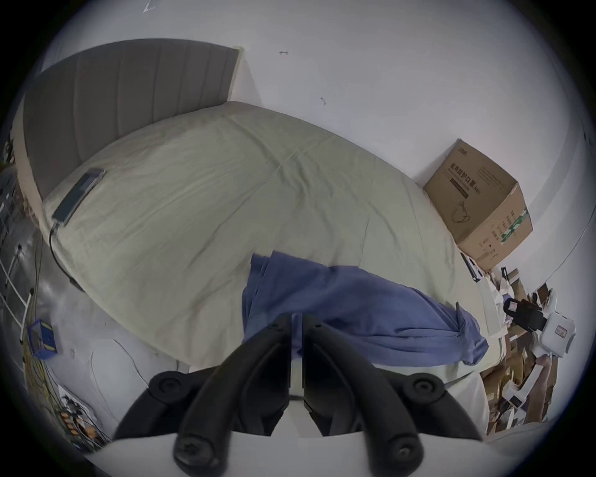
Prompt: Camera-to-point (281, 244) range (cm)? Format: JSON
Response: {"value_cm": 27.7}

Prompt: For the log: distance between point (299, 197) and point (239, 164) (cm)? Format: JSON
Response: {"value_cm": 16.4}

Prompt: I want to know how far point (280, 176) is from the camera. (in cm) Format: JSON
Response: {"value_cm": 40.1}

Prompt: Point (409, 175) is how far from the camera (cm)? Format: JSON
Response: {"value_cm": 105.9}

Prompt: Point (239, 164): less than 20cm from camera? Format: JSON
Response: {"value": false}

